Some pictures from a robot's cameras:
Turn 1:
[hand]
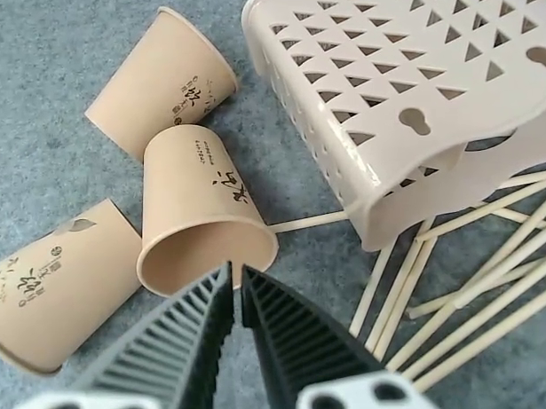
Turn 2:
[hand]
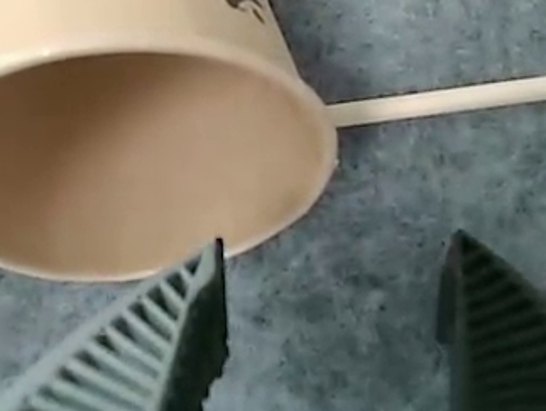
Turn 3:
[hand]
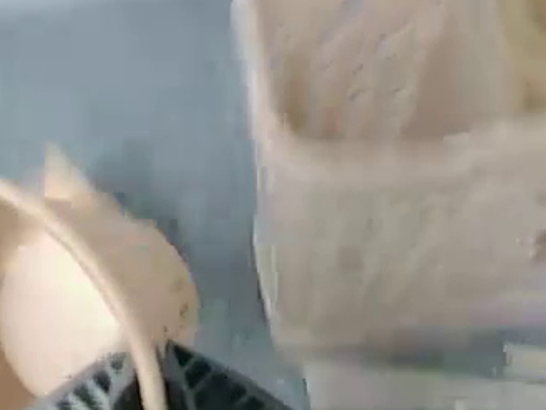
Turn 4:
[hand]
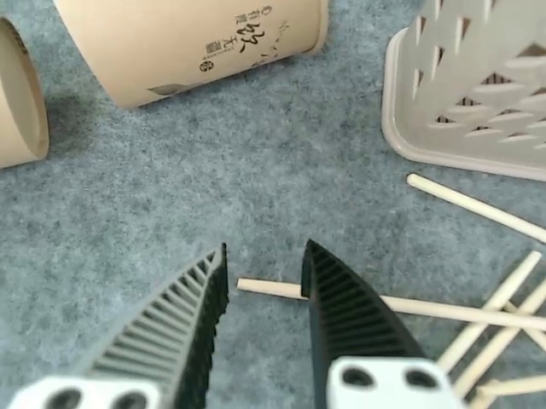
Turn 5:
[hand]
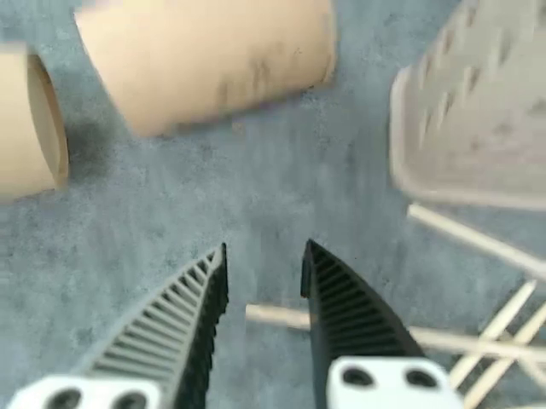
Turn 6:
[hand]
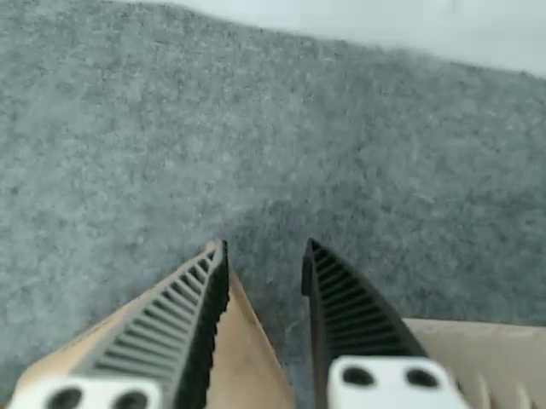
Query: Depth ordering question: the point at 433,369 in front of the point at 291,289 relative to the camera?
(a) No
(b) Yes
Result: b
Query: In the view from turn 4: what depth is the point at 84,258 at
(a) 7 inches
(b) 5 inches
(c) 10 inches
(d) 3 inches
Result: a
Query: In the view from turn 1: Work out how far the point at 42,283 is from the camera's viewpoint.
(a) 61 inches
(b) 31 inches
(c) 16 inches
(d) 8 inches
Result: d
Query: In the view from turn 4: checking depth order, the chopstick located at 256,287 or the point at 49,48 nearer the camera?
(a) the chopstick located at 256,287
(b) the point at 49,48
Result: a
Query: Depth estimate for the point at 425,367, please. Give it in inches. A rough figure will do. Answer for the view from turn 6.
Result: 3 inches
